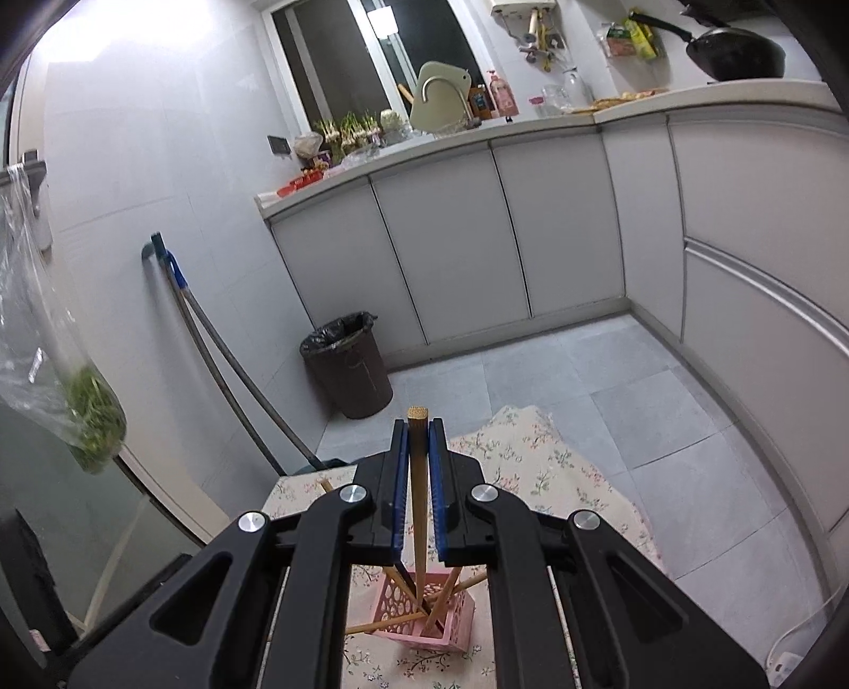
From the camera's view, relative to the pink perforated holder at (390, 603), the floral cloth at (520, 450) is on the right.
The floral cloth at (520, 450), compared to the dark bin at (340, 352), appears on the right side in the image.
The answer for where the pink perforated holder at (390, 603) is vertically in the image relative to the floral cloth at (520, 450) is down.
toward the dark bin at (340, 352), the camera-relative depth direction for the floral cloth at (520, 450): farther
